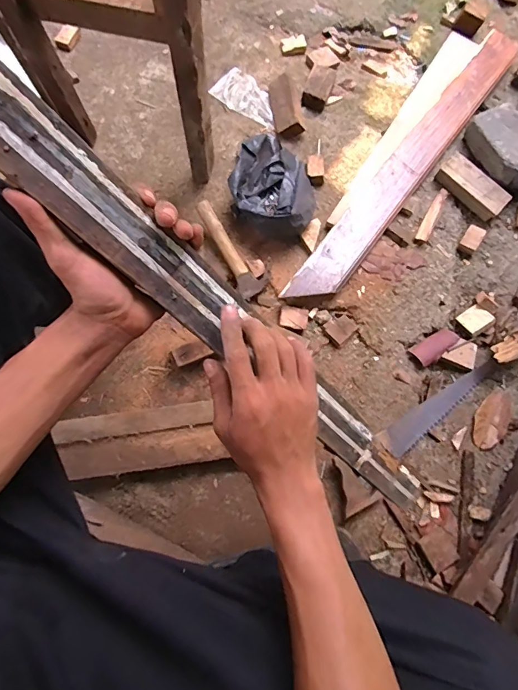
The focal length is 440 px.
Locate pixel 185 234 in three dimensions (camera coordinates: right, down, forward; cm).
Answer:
(-6.0, -9.2, 35.6)

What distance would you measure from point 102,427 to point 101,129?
670mm

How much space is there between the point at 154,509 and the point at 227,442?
49.3cm

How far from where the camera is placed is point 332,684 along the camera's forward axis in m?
0.318

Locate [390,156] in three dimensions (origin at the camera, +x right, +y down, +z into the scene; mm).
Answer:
(287, -414, 915)

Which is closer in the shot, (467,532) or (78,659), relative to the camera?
(78,659)

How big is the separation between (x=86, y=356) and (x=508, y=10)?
1.390m

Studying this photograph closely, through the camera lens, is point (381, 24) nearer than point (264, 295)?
No

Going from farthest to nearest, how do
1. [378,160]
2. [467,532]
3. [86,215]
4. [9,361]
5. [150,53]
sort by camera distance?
[150,53]
[378,160]
[467,532]
[9,361]
[86,215]

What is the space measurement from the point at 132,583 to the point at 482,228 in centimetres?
91.1

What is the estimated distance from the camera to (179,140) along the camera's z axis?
958mm

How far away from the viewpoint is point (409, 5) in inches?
42.12

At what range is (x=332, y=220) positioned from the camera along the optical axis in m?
0.895

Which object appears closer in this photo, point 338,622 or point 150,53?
point 338,622

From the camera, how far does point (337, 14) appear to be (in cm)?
105.9

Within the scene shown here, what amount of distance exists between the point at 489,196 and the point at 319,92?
17.51 inches

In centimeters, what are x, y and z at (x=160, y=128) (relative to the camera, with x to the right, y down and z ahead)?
(-22.8, -50.4, 98.6)

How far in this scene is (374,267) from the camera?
895mm

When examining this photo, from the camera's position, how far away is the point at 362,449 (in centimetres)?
54.3

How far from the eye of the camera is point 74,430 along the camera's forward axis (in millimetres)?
780

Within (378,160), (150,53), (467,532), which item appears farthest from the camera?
(150,53)

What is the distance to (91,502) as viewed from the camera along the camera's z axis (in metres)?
0.819

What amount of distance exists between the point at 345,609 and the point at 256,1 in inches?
51.98
